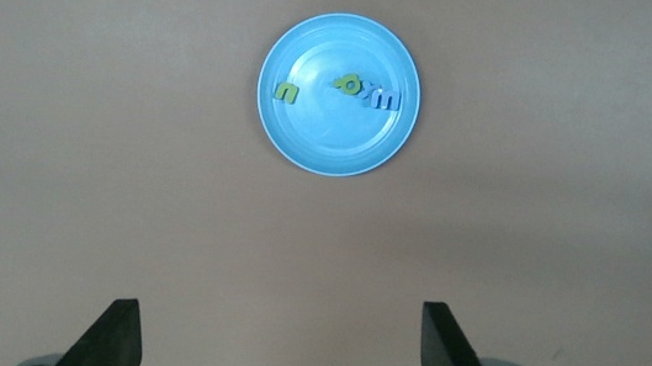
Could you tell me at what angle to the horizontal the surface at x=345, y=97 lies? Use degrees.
6°
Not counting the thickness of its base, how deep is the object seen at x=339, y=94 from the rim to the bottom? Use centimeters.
2.0 centimeters
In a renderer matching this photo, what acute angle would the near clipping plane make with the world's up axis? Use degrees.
79°
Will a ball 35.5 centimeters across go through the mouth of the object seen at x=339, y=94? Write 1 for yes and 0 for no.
0
